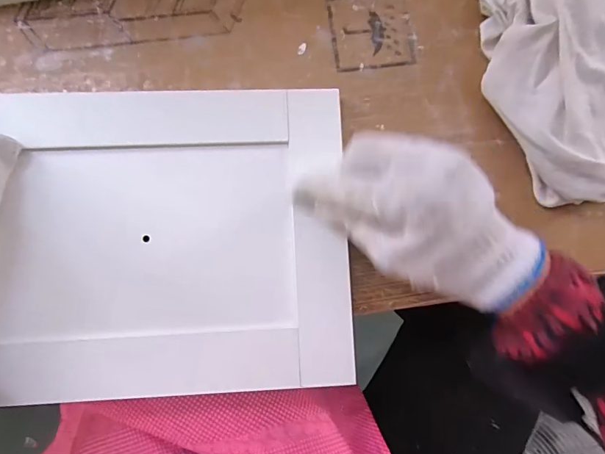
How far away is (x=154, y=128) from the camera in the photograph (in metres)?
0.294

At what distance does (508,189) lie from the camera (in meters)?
0.343

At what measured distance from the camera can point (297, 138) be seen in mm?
307

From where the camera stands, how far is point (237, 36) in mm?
319

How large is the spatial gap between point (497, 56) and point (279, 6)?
16.7 cm

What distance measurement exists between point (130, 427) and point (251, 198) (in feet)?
0.730

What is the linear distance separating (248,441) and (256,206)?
0.619ft

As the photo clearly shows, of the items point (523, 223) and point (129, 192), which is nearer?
point (129, 192)

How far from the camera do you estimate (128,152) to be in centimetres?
28.7

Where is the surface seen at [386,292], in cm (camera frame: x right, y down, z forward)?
(6.2, 5.1, 31.7)

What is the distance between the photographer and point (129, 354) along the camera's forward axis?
27.3 cm

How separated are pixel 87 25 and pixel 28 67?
0.053 meters

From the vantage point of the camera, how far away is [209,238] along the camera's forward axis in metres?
0.296

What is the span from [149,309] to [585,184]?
32.0 cm

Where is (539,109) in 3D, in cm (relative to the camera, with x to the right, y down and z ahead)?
(16.5, -8.2, 31.0)

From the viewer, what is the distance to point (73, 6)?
0.302 m

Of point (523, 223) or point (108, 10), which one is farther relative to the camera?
point (523, 223)

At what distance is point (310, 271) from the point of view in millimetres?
297

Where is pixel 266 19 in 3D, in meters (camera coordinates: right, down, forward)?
(-0.030, -0.159, 0.323)

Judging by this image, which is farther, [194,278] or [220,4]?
[220,4]

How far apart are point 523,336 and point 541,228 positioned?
119 mm
